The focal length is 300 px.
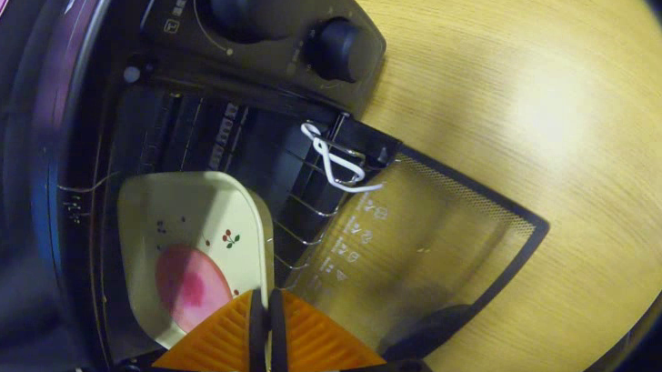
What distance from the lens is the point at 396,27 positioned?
0.21 metres

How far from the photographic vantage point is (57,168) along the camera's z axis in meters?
0.06

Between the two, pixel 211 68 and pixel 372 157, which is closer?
pixel 211 68

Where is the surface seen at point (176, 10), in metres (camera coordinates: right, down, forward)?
(-0.041, -0.058, 0.063)

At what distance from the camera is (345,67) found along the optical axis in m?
0.13

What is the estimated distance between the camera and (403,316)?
0.754 feet

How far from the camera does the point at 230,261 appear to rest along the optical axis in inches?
6.40

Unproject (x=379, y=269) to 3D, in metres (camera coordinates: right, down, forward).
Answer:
(0.043, 0.078, 0.236)

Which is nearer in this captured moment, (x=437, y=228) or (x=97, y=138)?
(x=97, y=138)

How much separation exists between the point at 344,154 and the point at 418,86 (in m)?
0.10

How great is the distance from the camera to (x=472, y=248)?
0.20 metres

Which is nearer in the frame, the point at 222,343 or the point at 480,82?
the point at 222,343

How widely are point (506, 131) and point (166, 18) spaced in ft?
0.70

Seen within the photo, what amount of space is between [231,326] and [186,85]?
110 mm

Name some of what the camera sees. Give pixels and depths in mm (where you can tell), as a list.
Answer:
- table [538,64]
- cream plate [184,218]
- black toaster oven [184,46]: 73 mm

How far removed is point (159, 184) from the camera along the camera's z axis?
174 mm

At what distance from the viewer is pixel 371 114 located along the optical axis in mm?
232

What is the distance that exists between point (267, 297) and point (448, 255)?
0.467 ft
